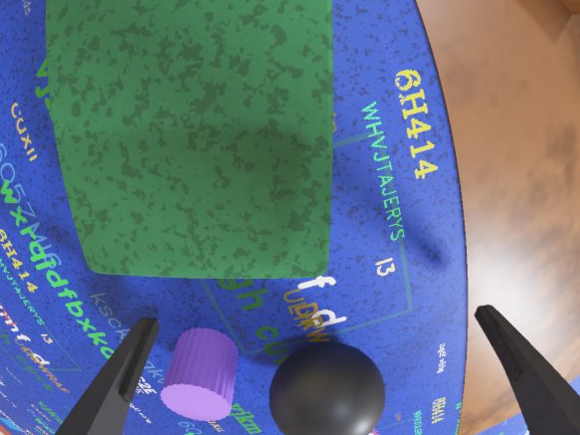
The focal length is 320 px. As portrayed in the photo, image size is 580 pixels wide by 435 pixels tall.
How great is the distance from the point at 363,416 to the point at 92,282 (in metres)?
0.103

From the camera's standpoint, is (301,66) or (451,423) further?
(451,423)

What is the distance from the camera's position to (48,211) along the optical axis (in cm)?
8.8

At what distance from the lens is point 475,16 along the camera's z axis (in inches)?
2.55

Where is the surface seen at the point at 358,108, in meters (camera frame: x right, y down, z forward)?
(0.018, -0.028, 0.077)

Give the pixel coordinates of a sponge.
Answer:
(194,101)

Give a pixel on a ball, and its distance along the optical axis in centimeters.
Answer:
(326, 396), 8.0 centimeters

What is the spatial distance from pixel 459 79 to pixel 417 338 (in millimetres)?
96

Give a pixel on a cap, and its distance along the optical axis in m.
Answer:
[201,375], 0.089 m

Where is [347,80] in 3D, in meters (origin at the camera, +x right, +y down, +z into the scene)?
(0.015, -0.035, 0.074)

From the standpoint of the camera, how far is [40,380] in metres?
0.134

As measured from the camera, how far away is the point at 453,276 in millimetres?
101

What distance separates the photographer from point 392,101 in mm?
77

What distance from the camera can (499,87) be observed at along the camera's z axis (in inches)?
2.88

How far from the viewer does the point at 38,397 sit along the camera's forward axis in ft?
0.477

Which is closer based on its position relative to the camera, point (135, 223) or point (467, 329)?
point (135, 223)

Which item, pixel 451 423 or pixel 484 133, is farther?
pixel 451 423

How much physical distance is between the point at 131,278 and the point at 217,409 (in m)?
0.053

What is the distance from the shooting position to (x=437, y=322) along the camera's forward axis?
11.0 centimetres
